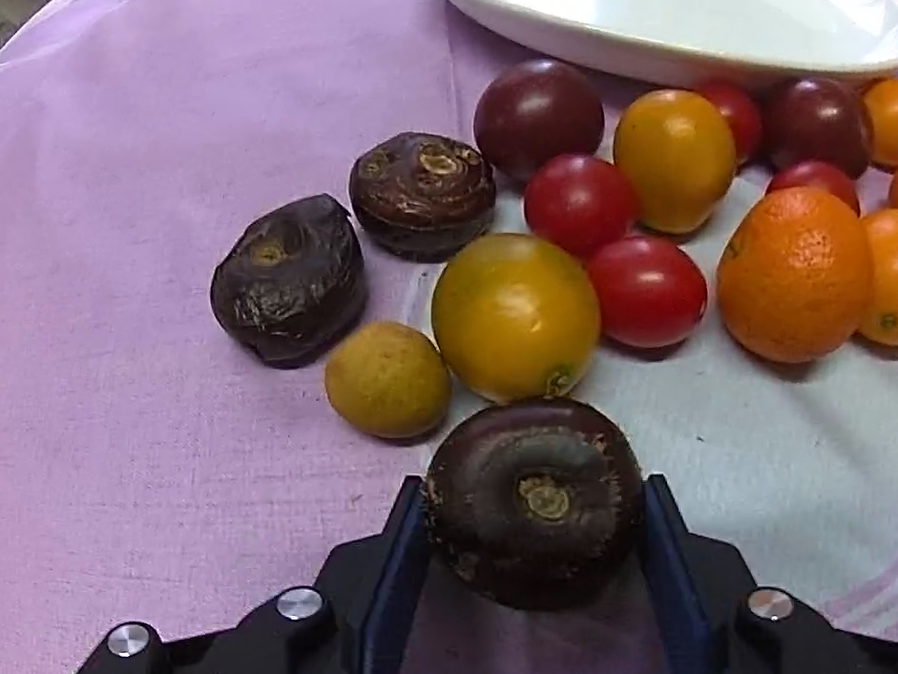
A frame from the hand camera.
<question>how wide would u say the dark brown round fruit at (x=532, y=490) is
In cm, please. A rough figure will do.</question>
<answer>roughly 4 cm</answer>
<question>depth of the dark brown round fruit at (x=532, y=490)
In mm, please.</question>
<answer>roughly 104 mm</answer>
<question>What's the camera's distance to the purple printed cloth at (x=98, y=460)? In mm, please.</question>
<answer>roughly 129 mm</answer>
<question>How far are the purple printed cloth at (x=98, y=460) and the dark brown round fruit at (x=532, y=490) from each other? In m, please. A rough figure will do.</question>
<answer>roughly 0.12 m</answer>
